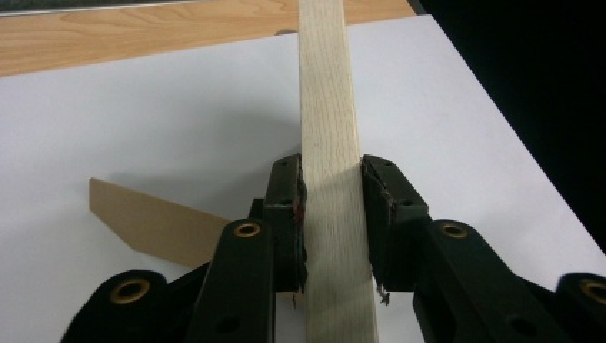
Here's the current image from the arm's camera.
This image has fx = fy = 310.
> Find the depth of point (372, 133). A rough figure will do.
About 357 millimeters from the camera.
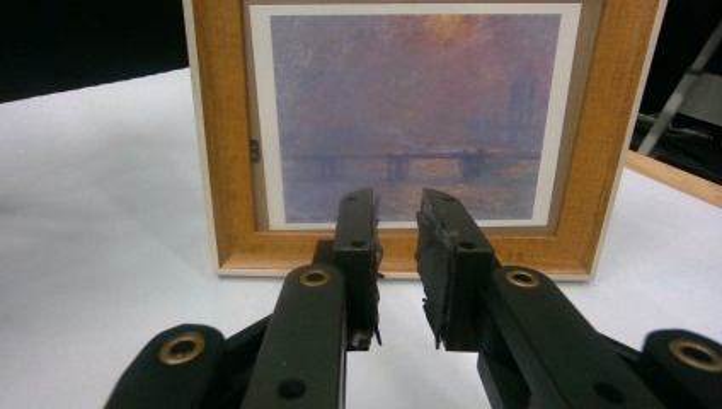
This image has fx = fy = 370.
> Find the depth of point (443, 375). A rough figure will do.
About 200 millimeters from the camera.
